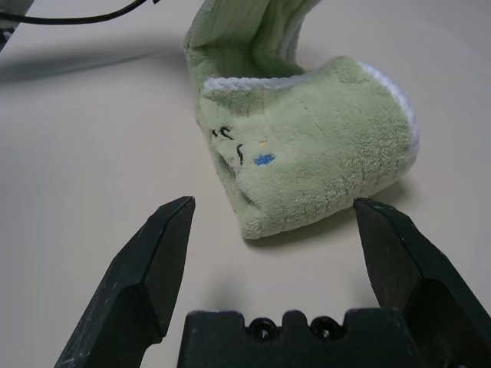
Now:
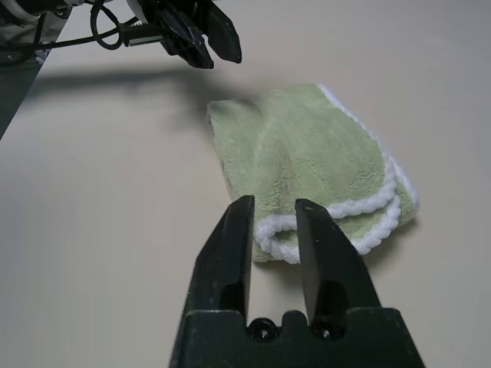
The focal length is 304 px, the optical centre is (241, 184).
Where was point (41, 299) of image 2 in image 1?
[22, 281]
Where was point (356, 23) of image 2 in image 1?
[342, 13]
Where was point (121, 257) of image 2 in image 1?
[109, 238]
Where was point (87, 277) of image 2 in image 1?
[72, 258]
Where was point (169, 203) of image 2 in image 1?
[158, 183]
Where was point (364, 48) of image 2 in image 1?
[352, 37]
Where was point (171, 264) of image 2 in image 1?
hidden
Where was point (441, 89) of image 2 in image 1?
[427, 77]
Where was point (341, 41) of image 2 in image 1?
[329, 29]
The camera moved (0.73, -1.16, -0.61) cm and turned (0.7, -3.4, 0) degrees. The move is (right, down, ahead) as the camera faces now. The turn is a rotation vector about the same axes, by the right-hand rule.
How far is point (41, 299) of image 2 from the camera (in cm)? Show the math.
Match in image 1: (22, 281)
Lens distortion: small
Corrected for the turn = (22, 281) rotated by (-0.7, 3.4, 0) degrees = (48, 281)
Parallax in y = 281 - 299 = -18 px
Pixels from centre = 281 - 184 = 97 px
Depth = (focal length * move down - pixels from centre * move ahead) / parallax = (304 * (-1.16) - 97 * (-0.61)) / (-18) = (-352.64 - (-59.17)) / (-18) = -293.47 / (-18) = 16.3 cm
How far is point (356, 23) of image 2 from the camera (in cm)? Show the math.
Match in image 1: (342, 13)
Lens distortion: small
Corrected for the turn = (342, 13) rotated by (-0.7, 3.4, 0) degrees = (362, 14)
Parallax in y = 14 - 23 = -9 px, too small to triangulate
Depth ≈ 48.4 cm
